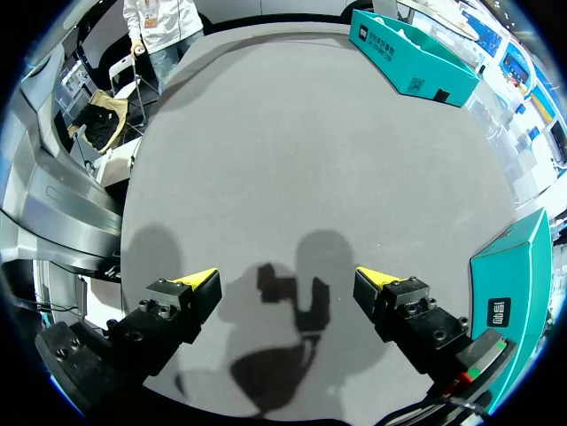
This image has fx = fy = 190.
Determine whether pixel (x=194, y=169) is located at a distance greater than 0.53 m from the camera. no
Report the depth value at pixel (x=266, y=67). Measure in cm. about 37.8 cm
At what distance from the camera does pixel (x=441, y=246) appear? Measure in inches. about 8.7 in
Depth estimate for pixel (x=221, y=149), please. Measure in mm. about 288 mm
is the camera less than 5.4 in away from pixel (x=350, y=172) no
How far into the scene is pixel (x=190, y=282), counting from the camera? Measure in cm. about 8.1 cm
